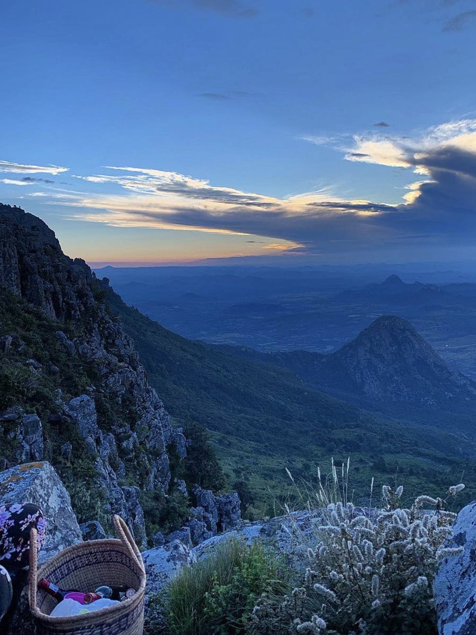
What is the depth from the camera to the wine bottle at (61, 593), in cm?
317.8
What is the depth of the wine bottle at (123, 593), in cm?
340.9
